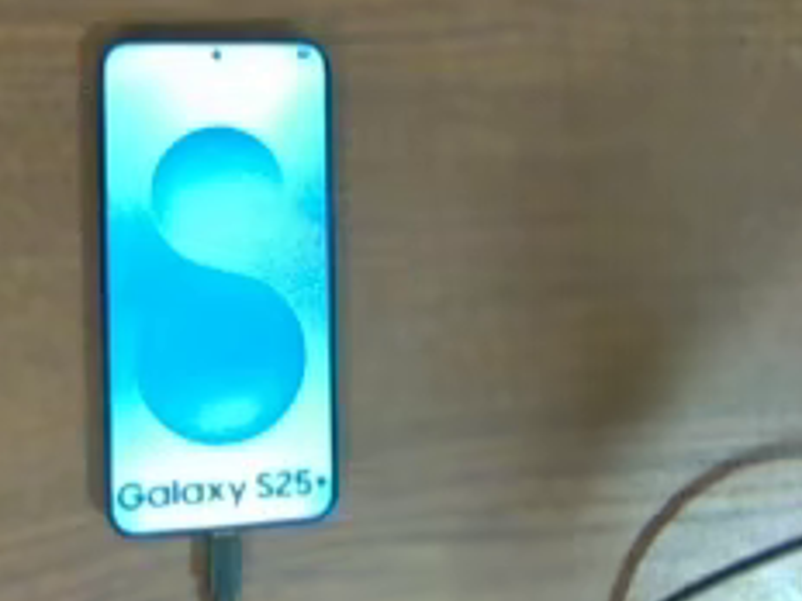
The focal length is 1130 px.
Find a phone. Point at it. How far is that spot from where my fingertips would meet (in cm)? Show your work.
Where the fingertips would meet: at (287, 541), depth ≈ 9.5 cm
Phone: at (216, 208), depth ≈ 36.2 cm
Ahead = object depth - fingertip depth = 36.2 - 9.5 = 26.7 cm
Right of the fingertips ≈ -2.6 cm
Down from the fingertips ≈ -1.3 cm
Distance = √(ahead² + right² + down²) = √(26.7² + (-2.6)² + (-1.3)²) = 26.9 cm
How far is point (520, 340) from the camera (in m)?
0.40
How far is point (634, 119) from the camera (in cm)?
40.8
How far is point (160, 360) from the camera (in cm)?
35.8
